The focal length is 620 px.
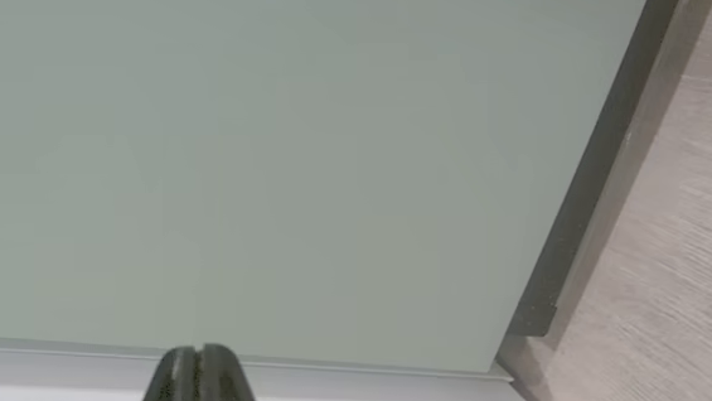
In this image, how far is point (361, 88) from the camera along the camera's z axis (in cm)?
49.8

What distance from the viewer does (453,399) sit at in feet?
2.052

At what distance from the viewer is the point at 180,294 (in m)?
0.486

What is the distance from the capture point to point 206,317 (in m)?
0.500

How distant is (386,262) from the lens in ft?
1.810

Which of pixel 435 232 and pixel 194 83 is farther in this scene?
pixel 435 232

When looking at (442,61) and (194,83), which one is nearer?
(194,83)

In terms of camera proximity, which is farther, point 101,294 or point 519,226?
point 519,226

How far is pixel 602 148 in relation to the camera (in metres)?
0.610

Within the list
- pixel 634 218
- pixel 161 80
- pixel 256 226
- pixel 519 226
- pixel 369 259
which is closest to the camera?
pixel 161 80

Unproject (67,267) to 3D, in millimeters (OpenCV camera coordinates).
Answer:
(-218, 48, 442)

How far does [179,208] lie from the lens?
466mm

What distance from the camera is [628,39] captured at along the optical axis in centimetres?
57.6

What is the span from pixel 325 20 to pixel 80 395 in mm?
345

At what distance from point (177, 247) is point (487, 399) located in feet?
1.181

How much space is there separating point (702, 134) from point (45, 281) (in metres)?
0.555

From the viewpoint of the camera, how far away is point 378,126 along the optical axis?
1.682 feet

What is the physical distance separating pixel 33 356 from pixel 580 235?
52.8 centimetres

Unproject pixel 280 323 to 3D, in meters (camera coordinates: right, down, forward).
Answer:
(-0.062, 0.105, 0.530)

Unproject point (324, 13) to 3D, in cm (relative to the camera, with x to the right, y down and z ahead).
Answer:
(-2.4, -12.9, 47.2)

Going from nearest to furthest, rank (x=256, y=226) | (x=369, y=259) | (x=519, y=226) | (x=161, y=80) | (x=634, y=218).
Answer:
1. (x=161, y=80)
2. (x=256, y=226)
3. (x=369, y=259)
4. (x=519, y=226)
5. (x=634, y=218)

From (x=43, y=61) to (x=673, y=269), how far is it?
539mm

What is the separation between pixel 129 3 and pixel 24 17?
6.9 centimetres
